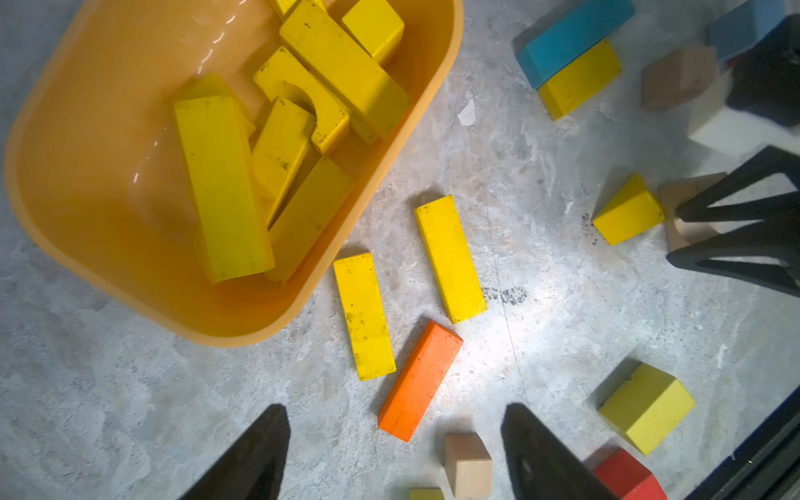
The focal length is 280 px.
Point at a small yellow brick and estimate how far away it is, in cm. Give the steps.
Position in the image: (356, 280)
Edges: (352, 257), (378, 376)
Apparent size = √((378 - 352)² + (376 - 257)²) = 122 px
Real size ≈ 8.9 cm
Distance from the camera = focal length · real size / apparent size = 280 · 8.9 / 122 = 20.4 cm
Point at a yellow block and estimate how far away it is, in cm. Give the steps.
Position in the image: (437, 219)
Edges: (433, 202), (468, 318)
Apparent size = √((468 - 433)² + (318 - 202)²) = 121 px
Real size ≈ 8.9 cm
Distance from the camera = focal length · real size / apparent size = 280 · 8.9 / 121 = 20.6 cm
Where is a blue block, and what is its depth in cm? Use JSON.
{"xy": [590, 23], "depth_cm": 21.4}
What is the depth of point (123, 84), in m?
0.165
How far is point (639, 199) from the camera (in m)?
0.216
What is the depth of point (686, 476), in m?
0.267
